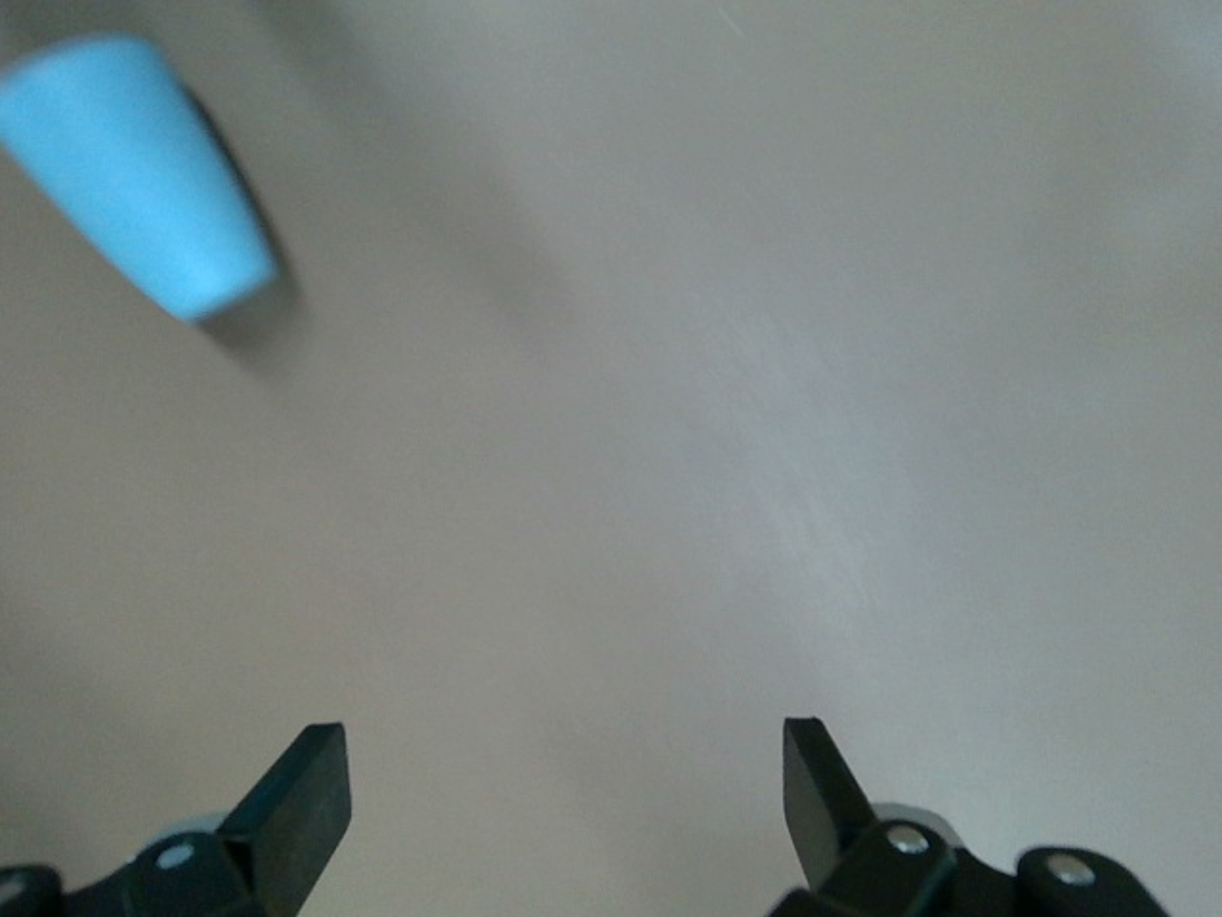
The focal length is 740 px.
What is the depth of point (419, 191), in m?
0.372
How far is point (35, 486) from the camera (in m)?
0.416
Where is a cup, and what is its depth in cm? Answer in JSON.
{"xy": [136, 174], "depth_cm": 31.7}
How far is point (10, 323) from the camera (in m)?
0.386
